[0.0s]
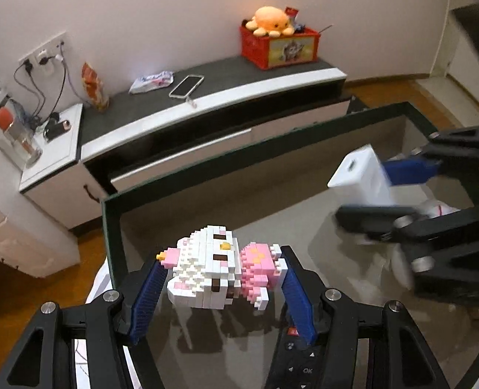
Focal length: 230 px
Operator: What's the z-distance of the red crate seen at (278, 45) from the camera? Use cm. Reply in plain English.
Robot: Along the camera's viewing axis, the red crate seen at (278, 45) is 80.5 cm out.
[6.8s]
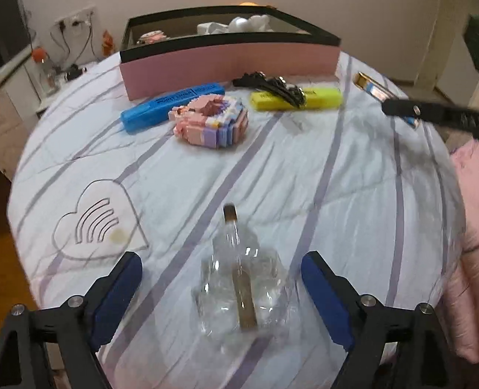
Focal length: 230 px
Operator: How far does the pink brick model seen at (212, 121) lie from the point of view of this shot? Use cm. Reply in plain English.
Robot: The pink brick model seen at (212, 121) appears at a camera distance of 15.9 cm.
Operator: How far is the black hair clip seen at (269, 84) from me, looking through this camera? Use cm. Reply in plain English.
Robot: The range from the camera to the black hair clip seen at (269, 84) is 20.5 cm.
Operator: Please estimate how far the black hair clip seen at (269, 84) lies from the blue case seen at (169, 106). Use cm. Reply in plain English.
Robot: The direct distance between the black hair clip seen at (269, 84) and the blue case seen at (169, 106) works out to 9.9 cm.
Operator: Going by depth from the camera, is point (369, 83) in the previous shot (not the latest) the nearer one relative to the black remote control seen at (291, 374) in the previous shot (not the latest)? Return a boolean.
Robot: false
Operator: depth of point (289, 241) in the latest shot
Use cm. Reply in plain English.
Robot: Point (289, 241) in the latest shot appears at a camera distance of 13.0 cm.
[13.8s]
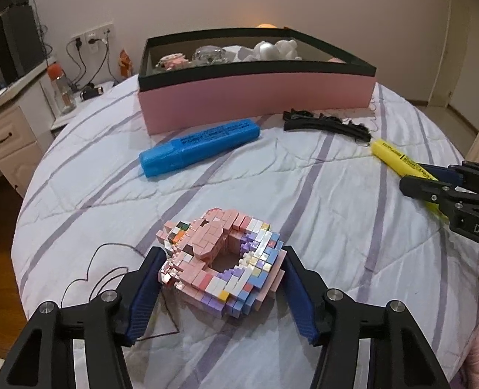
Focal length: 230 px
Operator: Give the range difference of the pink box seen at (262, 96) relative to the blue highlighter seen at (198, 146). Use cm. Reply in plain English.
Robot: The distance from the camera to the pink box seen at (262, 96) exceeds that to the blue highlighter seen at (198, 146) by 4.2 cm.
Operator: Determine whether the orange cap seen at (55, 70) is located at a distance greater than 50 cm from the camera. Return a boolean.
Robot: true
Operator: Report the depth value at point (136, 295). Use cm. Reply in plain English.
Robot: The depth of point (136, 295) is 7.4 cm.
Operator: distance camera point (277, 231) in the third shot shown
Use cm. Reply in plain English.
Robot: The distance from the camera to point (277, 231) in the third shot shown is 13.5 cm.
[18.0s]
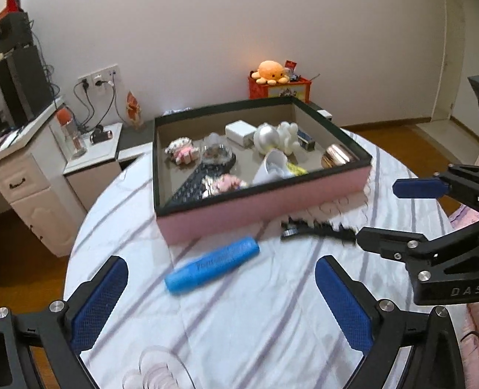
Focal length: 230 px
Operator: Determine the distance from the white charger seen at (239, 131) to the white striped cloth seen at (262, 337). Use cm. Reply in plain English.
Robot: The segment joining the white charger seen at (239, 131) and the white striped cloth seen at (262, 337) has a length of 31.4 cm.
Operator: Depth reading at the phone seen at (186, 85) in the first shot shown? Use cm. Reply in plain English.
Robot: From the lens, the phone seen at (186, 85) in the first shot shown is about 82.1 cm away.
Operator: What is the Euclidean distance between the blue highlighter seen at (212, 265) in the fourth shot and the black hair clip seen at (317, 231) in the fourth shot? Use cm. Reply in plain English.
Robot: Going straight from the blue highlighter seen at (212, 265) in the fourth shot to the black hair clip seen at (317, 231) in the fourth shot covers 12.5 cm.
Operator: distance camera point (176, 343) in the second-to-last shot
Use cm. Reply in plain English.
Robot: Point (176, 343) in the second-to-last shot appears at a camera distance of 9.0 cm.
